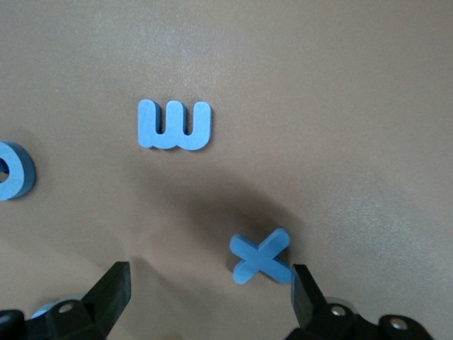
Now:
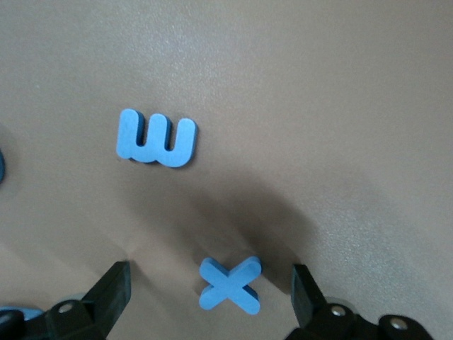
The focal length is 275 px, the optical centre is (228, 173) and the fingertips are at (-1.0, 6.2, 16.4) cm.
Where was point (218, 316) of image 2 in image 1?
[252, 289]
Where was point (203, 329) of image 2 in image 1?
[239, 304]
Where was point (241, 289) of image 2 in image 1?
[271, 261]
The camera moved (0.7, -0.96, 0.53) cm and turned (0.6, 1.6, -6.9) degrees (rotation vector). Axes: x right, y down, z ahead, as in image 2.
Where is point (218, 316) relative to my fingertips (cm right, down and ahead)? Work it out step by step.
In image 1: (252, 289)
Lens distortion: small
Corrected for the turn = (252, 289) rotated by (-0.6, -1.6, 6.9) degrees = (230, 294)
Disparity in y = 294 - 316 = -22 px
Pixels from centre = 294 - 173 = 121 px
Depth = (focal length * move down - pixels from centre * move ahead) / disparity = (275 * (-0.96) - 121 * 0.53) / (-22) = (-264 - 64.13) / (-22) = -328.13 / (-22) = 14.9 cm
Right of the camera = (x - centre x) * depth / focal length = (218 - 228) * 14.9 / 275 = -0.5 cm
Down from the camera = (y - centre y) * depth / focal length = (316 - 173) * 14.9 / 275 = 7.7 cm
From the fingertips = (right, down, depth) - fingertips = (-0.5, 7.7, 14.9) - (-1.0, 6.2, 16.4) = (0.5, 1.5, -1.5) cm
Between the fingers? maybe
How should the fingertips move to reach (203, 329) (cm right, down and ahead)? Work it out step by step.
In image 1: (239, 304)
Lens distortion: small
Corrected for the turn = (239, 304) rotated by (-0.6, -1.6, 6.9) degrees = (215, 307)
Disparity in y = 307 - 329 = -22 px
Pixels from centre = 307 - 173 = 134 px
Depth = (focal length * move down - pixels from centre * move ahead) / disparity = (275 * (-0.96) - 134 * 0.53) / (-22) = (-264 - 71.02) / (-22) = -335.02 / (-22) = 15.2 cm
Right of the camera = (x - centre x) * depth / focal length = (203 - 228) * 15.2 / 275 = -1.4 cm
Down from the camera = (y - centre y) * depth / focal length = (329 - 173) * 15.2 / 275 = 8.6 cm
From the fingertips = (right, down, depth) - fingertips = (-1.4, 8.6, 15.2) - (-1.0, 6.2, 16.4) = (-0.4, 2.4, -1.2) cm
Between the fingers? no
